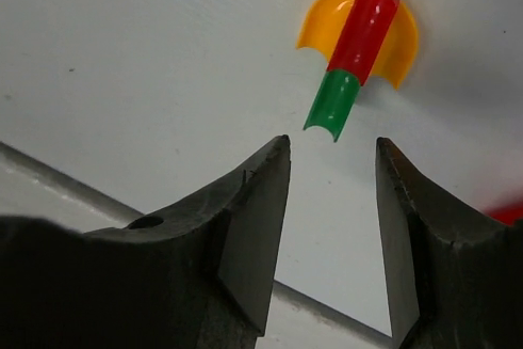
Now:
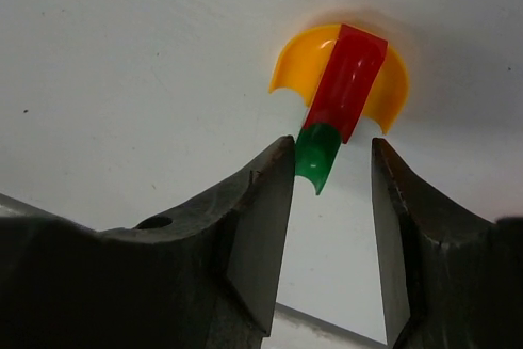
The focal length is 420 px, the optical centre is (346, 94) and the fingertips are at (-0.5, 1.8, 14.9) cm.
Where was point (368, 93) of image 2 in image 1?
[380, 46]
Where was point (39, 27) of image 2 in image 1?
out of view
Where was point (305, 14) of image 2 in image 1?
out of view
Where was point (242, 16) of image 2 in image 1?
out of view
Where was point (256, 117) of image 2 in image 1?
[280, 77]
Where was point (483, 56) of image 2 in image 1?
[481, 18]
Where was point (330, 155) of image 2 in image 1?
[347, 106]
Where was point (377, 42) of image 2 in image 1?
out of view
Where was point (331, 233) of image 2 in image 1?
[338, 201]
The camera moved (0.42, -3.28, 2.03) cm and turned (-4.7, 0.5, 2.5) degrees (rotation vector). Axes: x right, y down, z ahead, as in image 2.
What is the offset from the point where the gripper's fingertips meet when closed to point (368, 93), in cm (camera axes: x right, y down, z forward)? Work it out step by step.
Match in image 1: (380, 46)
Lens distortion: small
With the camera's turn undone = (380, 46) rotated by (4.7, -0.5, -2.5) degrees = (374, 9)
Parallax in y = 9 − 93 = -84 px
Pixels from centre = 9 − 94 = -85 px
Depth = (focal length × move down − pixels from centre × move ahead) / parallax = (420 × (-3.28) − (-85) × 2.03) / (-84) = (-1377.6 − (-172.55)) / (-84) = -1205.05 / (-84) = 14.3 cm
Right of the camera = (x − centre x) × depth / focal length = (368 − 346) × 14.3 / 420 = 0.7 cm
Down from the camera = (y − centre y) × depth / focal length = (93 − 94) × 14.3 / 420 = 0.0 cm
Offset = (right, down, depth) − fingertips = (0.7, 0.0, 14.3) − (-0.5, 1.8, 14.9) = (1.2, -1.8, -0.6) cm
Would the fingertips close on that exact spot? maybe
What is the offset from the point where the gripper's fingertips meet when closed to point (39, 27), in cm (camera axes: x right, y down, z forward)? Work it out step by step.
Match in image 1: out of view, so can't triangulate
Depth by eye ≈ 16.4 cm
Right of the camera = (x − centre x) × depth / focal length = (39 − 346) × 16.4 / 420 = -12.0 cm
Down from the camera = (y − centre y) × depth / focal length = (27 − 94) × 16.4 / 420 = -2.6 cm
Offset = (right, down, depth) − fingertips = (-12.0, -2.6, 16.4) − (-0.5, 1.8, 14.9) = (-11.5, -4.4, 1.5) cm
Would the fingertips close on that exact spot? no
